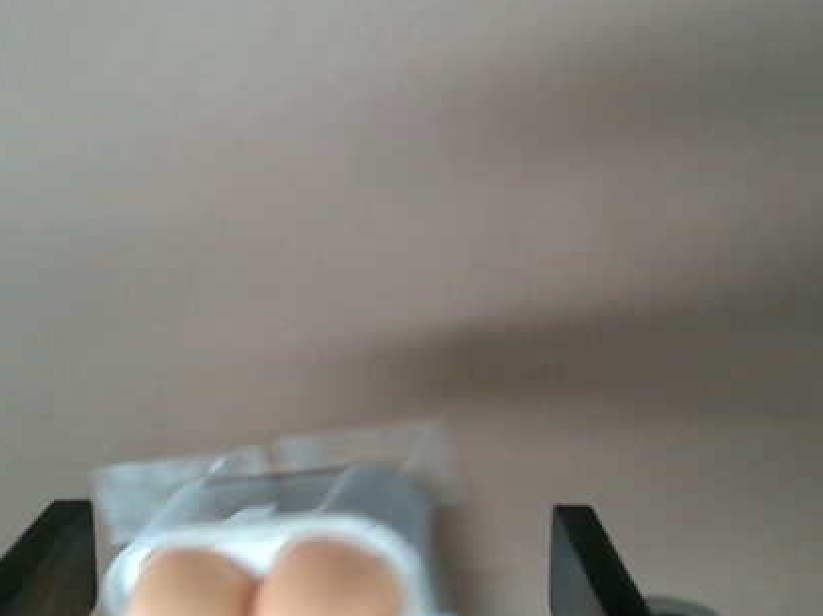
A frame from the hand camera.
[request] how much further does the gripper need to advance to be level with the egg @ [190, 598]
Answer in cm. Digits only.
[reply] 4.6
[request] For a straight-on approach to the egg @ [190, 598], what lateral and vertical repositioning does the gripper need first? Answer in cm. Digits only. Use signs: + is right and up.
[reply] (-4.2, -4.6)
